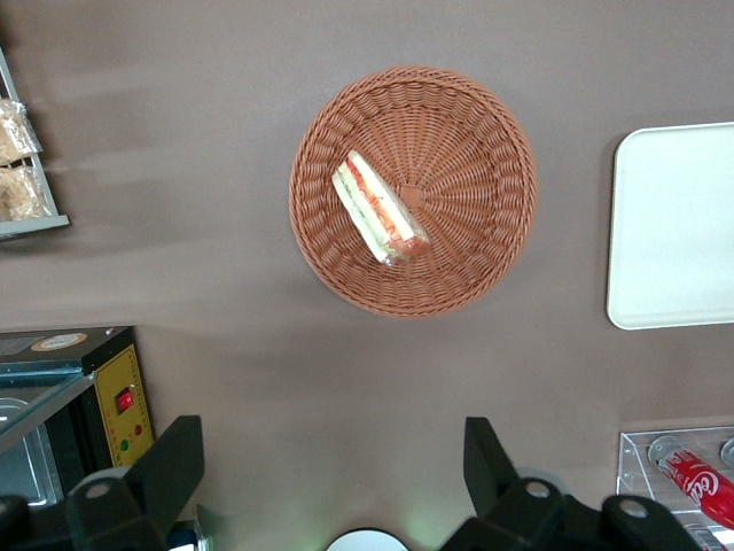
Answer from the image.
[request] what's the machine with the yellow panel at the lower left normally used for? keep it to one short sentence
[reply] it looks like a small oven, which is normally used to heat or toast food.
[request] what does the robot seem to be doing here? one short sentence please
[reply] it seems to be moving food items around on a table, maybe to serve a meal.
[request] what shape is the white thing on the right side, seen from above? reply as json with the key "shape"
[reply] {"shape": "rectangle with rounded corners"}
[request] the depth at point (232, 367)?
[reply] Close to 0.641 meters.
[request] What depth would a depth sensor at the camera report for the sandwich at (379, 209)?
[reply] Estimated at 0.483 meters.
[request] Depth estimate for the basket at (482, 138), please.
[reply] Around 0.545 meters.
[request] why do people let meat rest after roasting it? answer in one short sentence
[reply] resting helps the meat hold on to its juices when it's cut.
